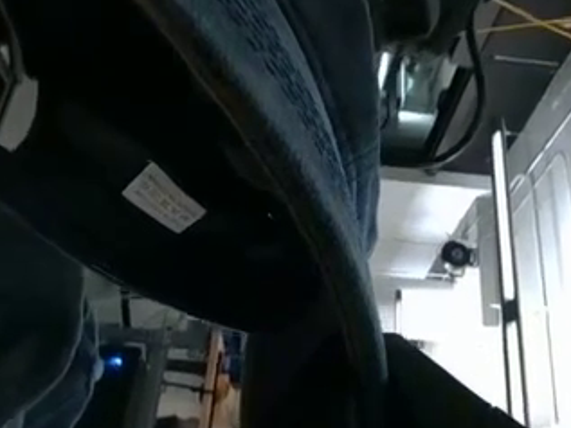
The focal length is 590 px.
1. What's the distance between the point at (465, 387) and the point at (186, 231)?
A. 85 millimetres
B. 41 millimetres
A
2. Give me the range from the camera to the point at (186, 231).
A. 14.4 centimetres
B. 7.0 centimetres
A
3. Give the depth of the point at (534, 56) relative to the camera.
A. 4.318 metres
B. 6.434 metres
A
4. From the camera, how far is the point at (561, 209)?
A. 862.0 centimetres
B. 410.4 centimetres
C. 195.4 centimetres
B
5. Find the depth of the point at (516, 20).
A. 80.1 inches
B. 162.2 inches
B
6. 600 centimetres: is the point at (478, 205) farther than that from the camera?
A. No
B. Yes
A
